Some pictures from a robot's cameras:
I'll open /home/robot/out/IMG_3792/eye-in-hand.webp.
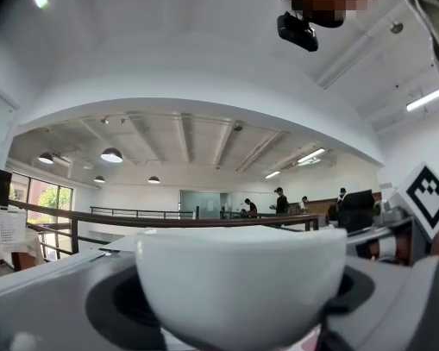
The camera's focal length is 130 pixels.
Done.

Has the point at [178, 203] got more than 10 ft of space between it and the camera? yes
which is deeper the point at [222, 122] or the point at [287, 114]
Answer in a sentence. The point at [222, 122] is the farther one.
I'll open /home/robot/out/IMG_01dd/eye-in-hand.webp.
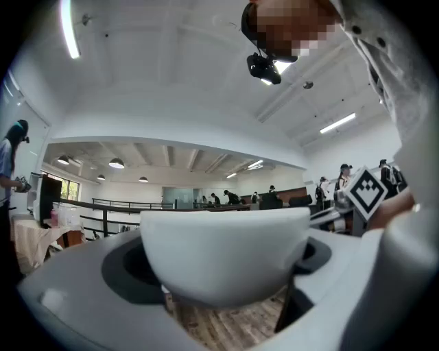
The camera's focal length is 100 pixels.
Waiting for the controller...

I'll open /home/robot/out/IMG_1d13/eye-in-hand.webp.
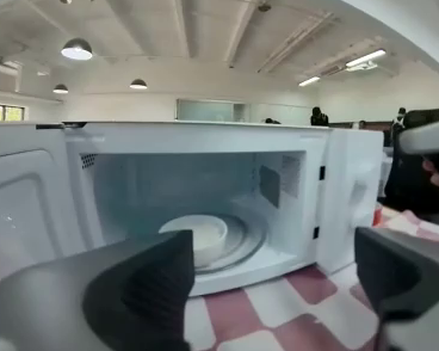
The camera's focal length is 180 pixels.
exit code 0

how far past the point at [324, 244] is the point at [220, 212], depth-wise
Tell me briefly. by 0.7 ft
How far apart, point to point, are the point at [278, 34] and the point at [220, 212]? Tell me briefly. Roughly 14.9 ft in a straight line.
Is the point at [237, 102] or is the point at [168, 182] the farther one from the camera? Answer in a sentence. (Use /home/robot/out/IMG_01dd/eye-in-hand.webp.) The more distant is the point at [168, 182].
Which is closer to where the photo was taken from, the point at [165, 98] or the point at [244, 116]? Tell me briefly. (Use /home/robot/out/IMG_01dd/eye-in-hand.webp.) The point at [165, 98].
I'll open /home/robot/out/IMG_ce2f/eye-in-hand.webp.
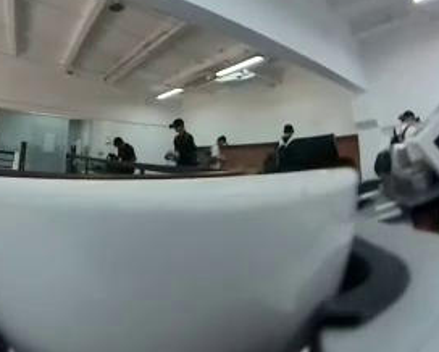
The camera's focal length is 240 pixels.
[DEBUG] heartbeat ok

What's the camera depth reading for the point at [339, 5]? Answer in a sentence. It's about 10.9 ft away.
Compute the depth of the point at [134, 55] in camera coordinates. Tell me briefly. Somewhere near 13.8 ft.
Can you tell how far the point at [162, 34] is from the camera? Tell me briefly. Looks like 12.0 ft.
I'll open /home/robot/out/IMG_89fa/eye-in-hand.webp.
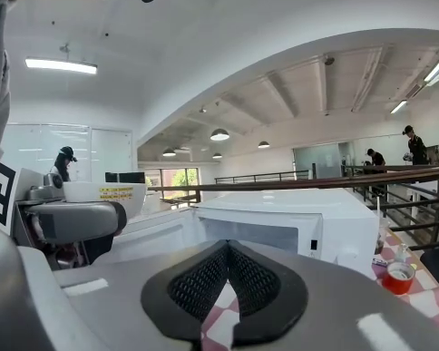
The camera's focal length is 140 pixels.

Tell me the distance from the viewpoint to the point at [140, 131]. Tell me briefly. About 9.8 ft from the camera.
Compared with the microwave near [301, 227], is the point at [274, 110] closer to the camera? no
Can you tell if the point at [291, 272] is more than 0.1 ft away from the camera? yes
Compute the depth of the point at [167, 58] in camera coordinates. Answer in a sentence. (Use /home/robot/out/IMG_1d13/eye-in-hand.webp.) Its depth is about 16.1 ft.
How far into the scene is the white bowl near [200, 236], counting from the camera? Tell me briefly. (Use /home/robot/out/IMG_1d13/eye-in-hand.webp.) Roughly 0.9 ft from the viewpoint.
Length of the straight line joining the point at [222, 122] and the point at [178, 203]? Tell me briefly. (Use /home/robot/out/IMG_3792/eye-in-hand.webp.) Roughly 11.5 ft in a straight line.
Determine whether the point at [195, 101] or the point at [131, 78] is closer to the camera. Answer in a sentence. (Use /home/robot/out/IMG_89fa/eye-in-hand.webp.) The point at [195, 101] is closest.
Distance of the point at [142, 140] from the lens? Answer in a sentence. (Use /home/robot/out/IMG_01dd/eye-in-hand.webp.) The point at [142, 140] sits about 5.1 ft away.
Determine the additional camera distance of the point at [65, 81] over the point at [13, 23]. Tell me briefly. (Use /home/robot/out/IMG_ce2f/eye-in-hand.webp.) by 5.2 ft
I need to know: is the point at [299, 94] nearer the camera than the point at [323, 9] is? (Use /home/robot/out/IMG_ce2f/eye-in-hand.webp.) no
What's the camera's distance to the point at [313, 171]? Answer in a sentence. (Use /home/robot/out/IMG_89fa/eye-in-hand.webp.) It's about 14.4 ft away.
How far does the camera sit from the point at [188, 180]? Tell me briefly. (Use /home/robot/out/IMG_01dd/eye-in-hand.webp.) Somewhere near 19.6 ft.
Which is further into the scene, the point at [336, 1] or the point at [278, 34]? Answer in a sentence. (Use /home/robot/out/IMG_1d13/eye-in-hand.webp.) That's the point at [278, 34].
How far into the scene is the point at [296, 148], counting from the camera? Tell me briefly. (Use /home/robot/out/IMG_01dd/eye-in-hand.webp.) Depth: 11.8 ft.
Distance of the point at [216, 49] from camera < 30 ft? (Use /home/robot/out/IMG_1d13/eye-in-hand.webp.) yes
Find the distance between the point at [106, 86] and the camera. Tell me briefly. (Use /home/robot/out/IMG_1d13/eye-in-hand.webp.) Looks like 16.2 ft.
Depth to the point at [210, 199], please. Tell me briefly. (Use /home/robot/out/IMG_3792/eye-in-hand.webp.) Roughly 18.1 ft from the viewpoint.
